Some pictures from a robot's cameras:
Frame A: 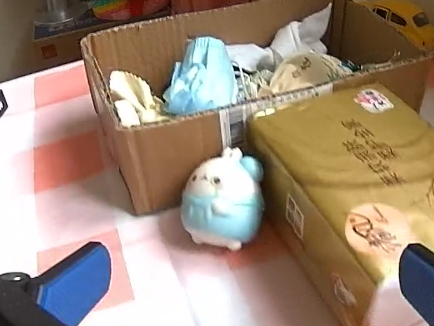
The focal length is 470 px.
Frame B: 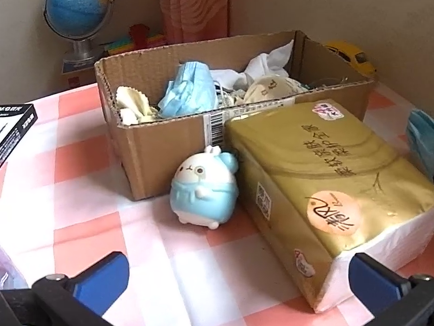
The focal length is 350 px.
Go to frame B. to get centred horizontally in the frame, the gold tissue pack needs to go left.
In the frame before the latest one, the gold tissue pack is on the right.
